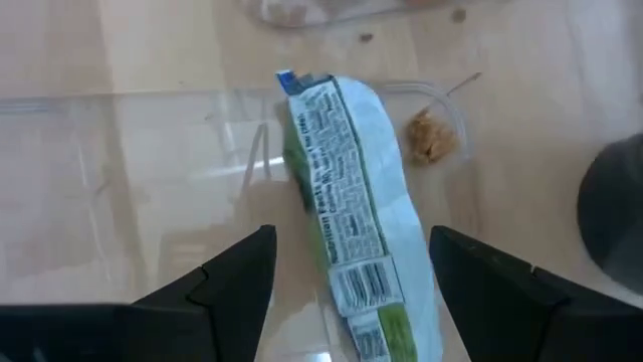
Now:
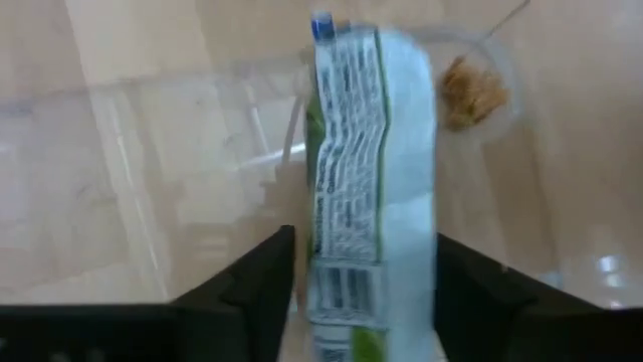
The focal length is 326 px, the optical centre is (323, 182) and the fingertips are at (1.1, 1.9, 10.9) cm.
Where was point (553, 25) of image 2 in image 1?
[496, 91]
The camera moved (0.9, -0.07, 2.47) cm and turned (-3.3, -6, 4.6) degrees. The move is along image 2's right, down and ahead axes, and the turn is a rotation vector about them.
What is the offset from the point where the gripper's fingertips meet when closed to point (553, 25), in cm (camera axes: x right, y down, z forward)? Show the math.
Same point in image 1: (496, 91)
Lens distortion: small
With the camera's turn undone = (496, 91) rotated by (3.3, 6, -4.6) degrees = (537, 47)
Shift in y = 47 - 25 = 22 px
Pixels from centre = 47 - 182 = -135 px
Depth = (focal length · move down - pixels from centre · move ahead) / shift = (326 · (-0.07) - (-135) · 2.47) / 22 = (-22.82 - (-333.45)) / 22 = 310.63 / 22 = 14.1 cm
Right of the camera ≈ 10.1 cm
Down from the camera ≈ -6.9 cm
From the fingertips = (right, down, depth) - fingertips = (10.1, -6.9, 14.1) - (1.1, 1.9, 10.9) = (9.0, -8.8, 3.2) cm
Would closing now pinch that exact spot? no
